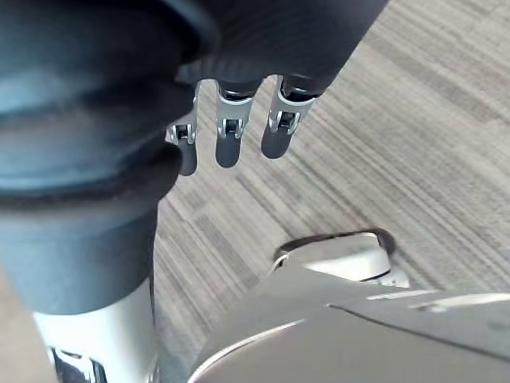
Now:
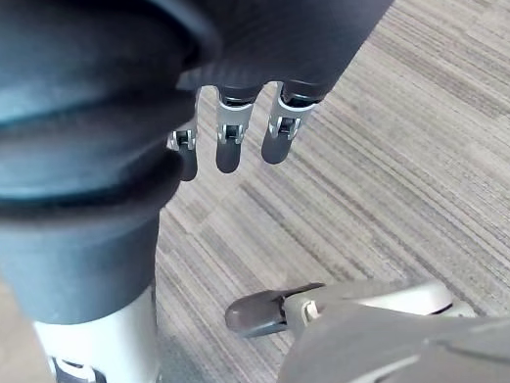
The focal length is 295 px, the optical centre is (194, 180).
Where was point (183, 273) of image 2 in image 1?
[178, 258]
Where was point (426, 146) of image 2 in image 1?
[416, 146]
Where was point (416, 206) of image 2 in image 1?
[402, 203]
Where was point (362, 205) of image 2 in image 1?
[351, 200]
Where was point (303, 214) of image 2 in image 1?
[295, 206]
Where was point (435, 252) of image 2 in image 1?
[418, 248]
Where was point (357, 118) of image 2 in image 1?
[351, 117]
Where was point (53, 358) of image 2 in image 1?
on the gripper
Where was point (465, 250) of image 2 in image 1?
[448, 248]
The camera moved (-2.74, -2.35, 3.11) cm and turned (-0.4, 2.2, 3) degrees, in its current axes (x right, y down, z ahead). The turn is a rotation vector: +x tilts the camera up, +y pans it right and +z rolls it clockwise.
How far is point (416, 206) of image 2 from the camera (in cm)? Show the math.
In image 1: (402, 203)
Lens distortion: small
With the camera's turn undone = (402, 203) rotated by (0.4, -2.2, -3) degrees = (386, 190)
Parallax in x = 386 − 416 = -30 px
Pixels from centre = 386 − 194 = 192 px
Depth = (focal length × move right − pixels from centre × move ahead) ÷ parallax = (295 × (-2.74) − 192 × 3.11) ÷ (-30) = (-808.3 − 597.12) ÷ (-30) = -1405.42 ÷ (-30) = 46.8 cm
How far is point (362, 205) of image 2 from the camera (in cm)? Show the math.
In image 1: (351, 200)
Lens distortion: small
With the camera's turn undone = (351, 200) rotated by (0.4, -2.2, -3) degrees = (337, 190)
Parallax in x = 337 − 362 = -25 px
Pixels from centre = 337 − 194 = 143 px
Depth = (focal length × move right − pixels from centre × move ahead) ÷ parallax = (295 × (-2.74) − 143 × 3.11) ÷ (-25) = (-808.3 − 444.73) ÷ (-25) = -1253.03 ÷ (-25) = 50.1 cm
